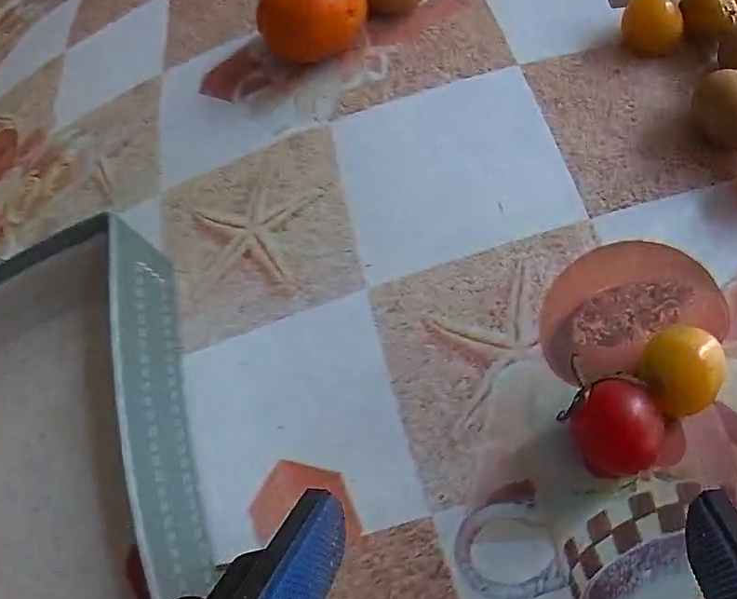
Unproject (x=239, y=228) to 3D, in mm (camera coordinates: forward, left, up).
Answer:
(183, 42, 23)

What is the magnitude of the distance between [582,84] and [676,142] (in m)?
0.037

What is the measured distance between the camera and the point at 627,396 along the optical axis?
116mm

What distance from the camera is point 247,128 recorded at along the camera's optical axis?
198 millimetres

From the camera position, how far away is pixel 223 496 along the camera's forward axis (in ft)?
0.506

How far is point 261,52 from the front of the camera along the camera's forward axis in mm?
211

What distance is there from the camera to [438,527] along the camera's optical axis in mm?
136

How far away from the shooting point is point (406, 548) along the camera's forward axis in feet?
0.447

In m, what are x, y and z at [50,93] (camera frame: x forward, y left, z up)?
(0.247, 0.167, 0.103)

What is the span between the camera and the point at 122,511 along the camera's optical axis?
157 mm

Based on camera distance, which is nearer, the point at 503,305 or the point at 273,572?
the point at 273,572

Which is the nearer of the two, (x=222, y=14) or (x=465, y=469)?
(x=465, y=469)

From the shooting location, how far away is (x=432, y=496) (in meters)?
0.139

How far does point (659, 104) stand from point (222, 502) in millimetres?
180

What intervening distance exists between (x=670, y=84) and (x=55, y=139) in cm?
25.4

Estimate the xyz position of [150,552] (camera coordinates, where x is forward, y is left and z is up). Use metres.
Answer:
(0.120, 0.055, -0.057)

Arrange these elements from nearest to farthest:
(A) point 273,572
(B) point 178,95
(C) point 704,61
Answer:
1. (A) point 273,572
2. (C) point 704,61
3. (B) point 178,95

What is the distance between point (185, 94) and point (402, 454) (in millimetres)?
163

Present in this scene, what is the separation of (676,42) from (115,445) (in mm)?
223

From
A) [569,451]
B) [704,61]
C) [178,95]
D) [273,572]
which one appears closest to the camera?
[273,572]

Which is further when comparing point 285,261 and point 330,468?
point 285,261

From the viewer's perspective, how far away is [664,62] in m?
0.166

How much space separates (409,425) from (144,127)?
160mm
